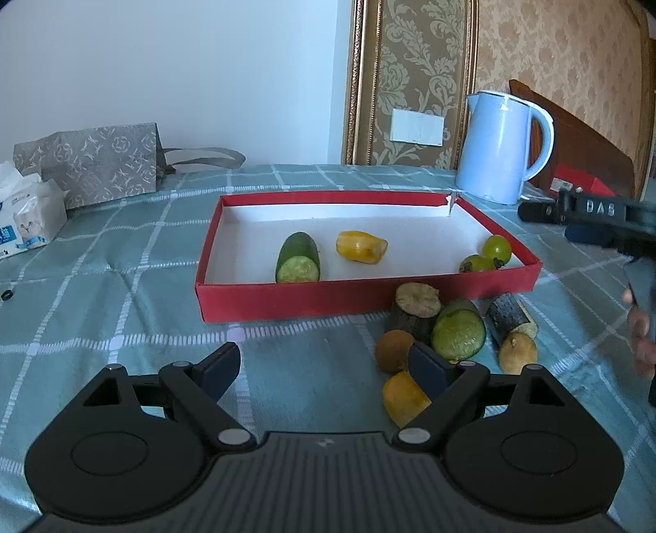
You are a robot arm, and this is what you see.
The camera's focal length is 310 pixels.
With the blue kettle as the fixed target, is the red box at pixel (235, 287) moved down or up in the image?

Up

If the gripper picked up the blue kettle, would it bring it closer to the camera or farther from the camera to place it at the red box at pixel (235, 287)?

Closer

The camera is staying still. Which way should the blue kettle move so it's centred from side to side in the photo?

Left

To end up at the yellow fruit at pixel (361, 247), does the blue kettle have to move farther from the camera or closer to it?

Closer

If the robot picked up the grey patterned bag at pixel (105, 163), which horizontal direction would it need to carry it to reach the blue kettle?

Right

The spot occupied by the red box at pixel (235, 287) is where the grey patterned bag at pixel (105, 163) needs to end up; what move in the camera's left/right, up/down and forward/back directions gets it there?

295 mm right, then 185 mm down, then 187 mm back

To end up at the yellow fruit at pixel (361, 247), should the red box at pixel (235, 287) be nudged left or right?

Right

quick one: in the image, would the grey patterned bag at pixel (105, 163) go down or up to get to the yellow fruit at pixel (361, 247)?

Down

